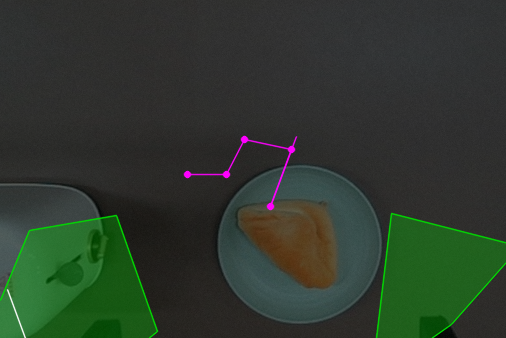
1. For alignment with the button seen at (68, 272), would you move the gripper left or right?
left
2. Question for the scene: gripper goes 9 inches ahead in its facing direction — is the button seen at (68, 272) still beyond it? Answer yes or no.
yes
